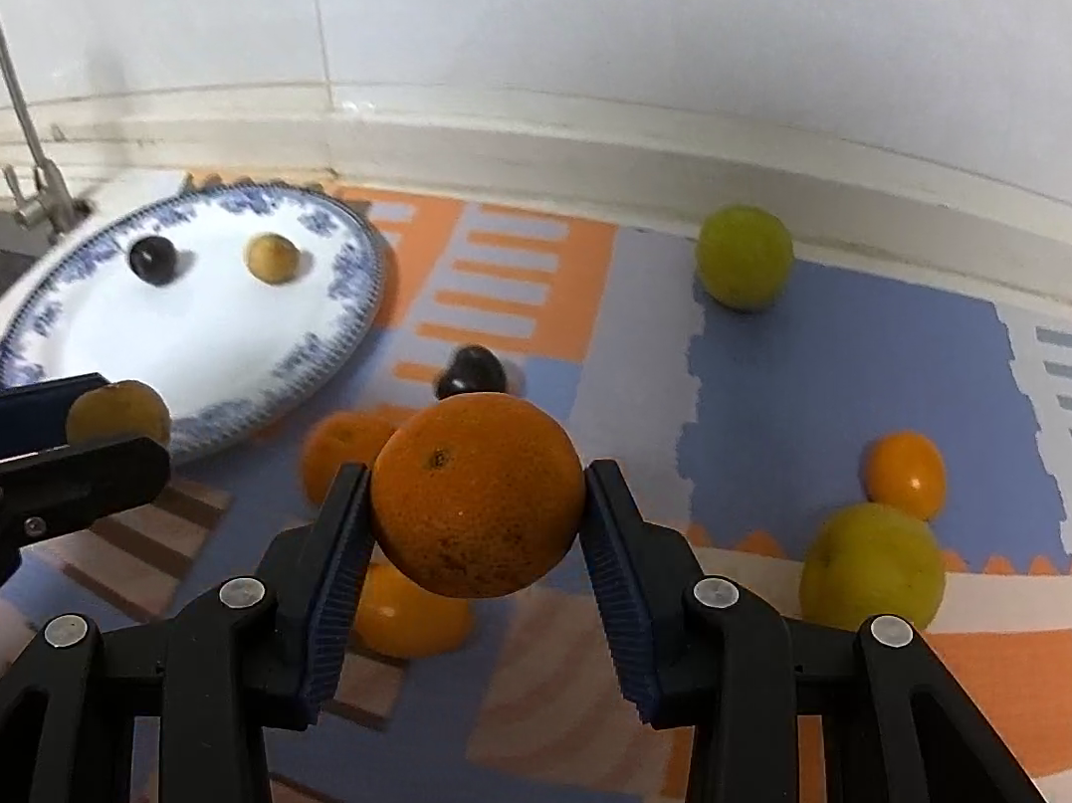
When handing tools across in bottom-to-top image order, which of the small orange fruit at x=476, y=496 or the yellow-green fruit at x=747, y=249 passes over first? the small orange fruit
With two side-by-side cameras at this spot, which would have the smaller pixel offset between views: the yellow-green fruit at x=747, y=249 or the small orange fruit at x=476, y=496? the yellow-green fruit
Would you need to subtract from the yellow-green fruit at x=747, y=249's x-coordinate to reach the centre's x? yes
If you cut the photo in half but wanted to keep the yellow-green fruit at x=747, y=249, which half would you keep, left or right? right
